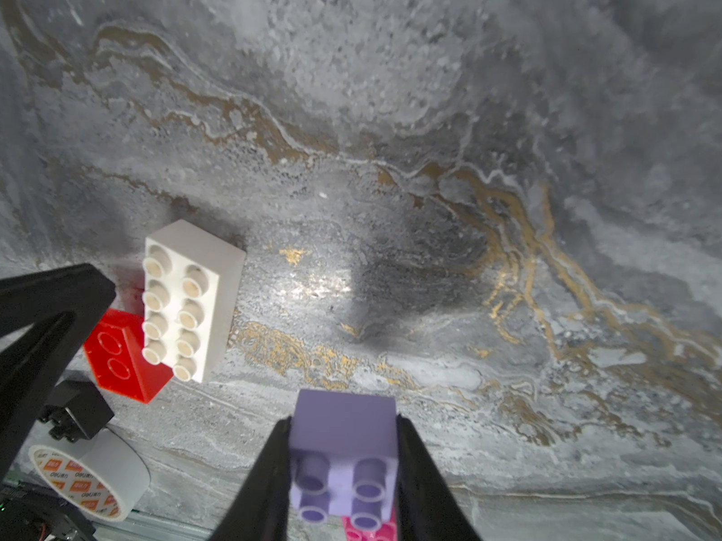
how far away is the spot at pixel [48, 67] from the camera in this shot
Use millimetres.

108 mm

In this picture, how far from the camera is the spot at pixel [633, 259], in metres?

0.096 m

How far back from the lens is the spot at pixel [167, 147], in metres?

0.112 m

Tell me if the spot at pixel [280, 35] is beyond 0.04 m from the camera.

yep

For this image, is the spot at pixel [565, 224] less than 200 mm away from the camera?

yep

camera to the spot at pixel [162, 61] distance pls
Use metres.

0.099 m

